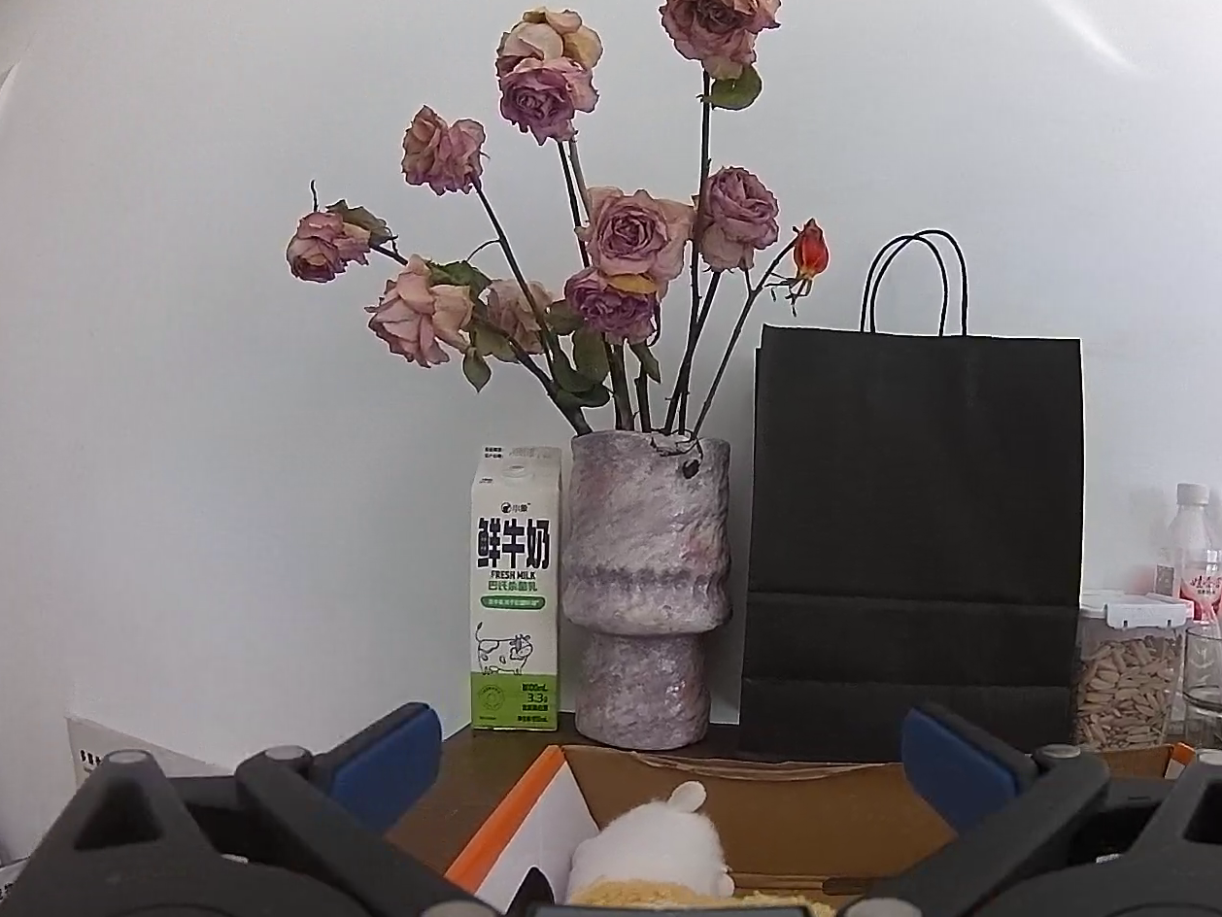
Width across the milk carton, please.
Roughly 7 cm.

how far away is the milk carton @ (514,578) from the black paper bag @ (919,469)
The distance is about 32 cm.

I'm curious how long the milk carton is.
My estimate is 23 cm.

